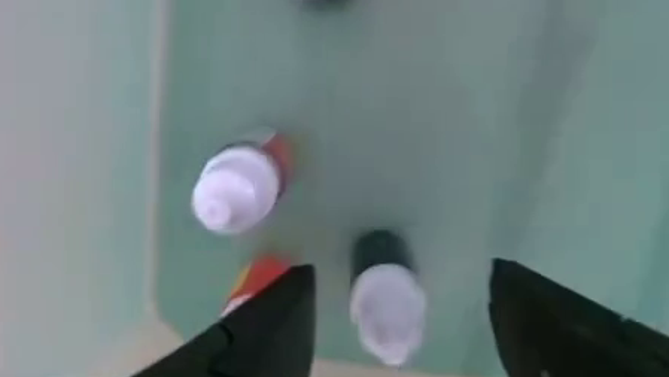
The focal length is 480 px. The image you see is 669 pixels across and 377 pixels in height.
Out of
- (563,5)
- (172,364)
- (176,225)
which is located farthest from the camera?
(176,225)

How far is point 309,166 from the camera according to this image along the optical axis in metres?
0.148

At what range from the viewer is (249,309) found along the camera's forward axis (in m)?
0.080

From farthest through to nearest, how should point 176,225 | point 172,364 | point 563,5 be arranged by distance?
point 176,225
point 563,5
point 172,364

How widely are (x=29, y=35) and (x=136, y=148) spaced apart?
0.043m

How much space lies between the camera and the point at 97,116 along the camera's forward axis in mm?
146

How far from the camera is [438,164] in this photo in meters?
0.146

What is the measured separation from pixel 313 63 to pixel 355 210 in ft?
0.153

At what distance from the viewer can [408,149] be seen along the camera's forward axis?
0.477 feet

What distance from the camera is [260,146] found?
131mm

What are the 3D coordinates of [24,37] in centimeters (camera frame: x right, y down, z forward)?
(-8.9, -4.3, 14.1)

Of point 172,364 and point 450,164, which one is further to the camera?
point 450,164

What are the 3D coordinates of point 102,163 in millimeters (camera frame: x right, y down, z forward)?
(-71, -8, 150)

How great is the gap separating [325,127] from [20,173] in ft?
0.316

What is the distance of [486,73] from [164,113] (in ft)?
0.312

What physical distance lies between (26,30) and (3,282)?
8.3 cm

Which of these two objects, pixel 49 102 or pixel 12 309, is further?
pixel 12 309

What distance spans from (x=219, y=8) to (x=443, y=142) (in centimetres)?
7.5

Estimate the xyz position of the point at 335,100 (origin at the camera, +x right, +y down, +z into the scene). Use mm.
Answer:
(1, -26, 142)

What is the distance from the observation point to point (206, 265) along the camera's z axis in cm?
15.9

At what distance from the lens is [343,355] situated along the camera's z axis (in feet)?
0.541

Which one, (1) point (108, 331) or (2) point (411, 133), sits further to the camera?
(1) point (108, 331)

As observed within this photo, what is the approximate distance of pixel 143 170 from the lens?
0.493ft
